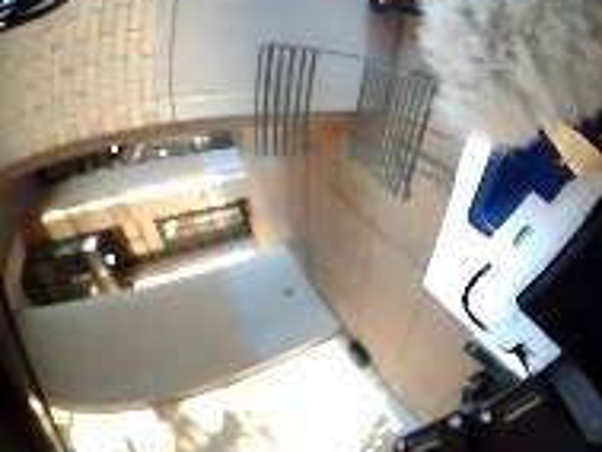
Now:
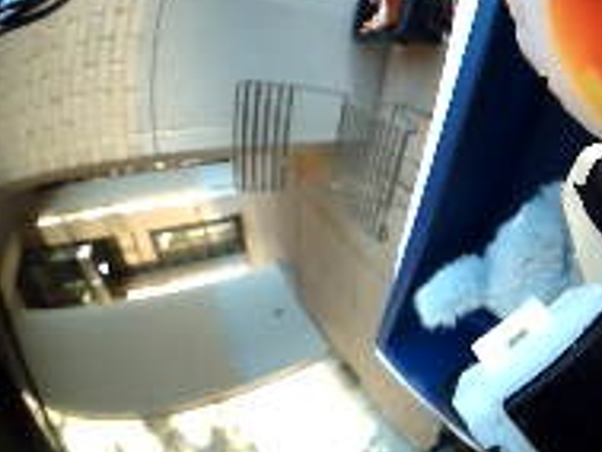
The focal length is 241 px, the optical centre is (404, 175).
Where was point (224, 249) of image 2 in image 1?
[230, 234]
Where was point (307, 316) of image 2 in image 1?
[317, 294]
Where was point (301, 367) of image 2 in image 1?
[311, 346]
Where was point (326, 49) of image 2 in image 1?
[344, 18]
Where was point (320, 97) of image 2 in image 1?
[342, 62]
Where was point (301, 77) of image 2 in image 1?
[321, 44]
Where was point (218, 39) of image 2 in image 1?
[239, 6]
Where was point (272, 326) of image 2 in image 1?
[282, 306]
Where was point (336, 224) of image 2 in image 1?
[348, 198]
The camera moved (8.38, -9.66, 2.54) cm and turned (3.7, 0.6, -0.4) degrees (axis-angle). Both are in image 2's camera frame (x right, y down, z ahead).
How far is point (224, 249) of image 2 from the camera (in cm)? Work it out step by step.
Same point in image 1: (230, 234)
Lens distortion: too large to triangulate
Estimated depth ~ 427.8 cm
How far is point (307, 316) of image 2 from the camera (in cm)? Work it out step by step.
Same point in image 1: (317, 294)
Lens distortion: too large to triangulate
Estimated depth ~ 311.2 cm
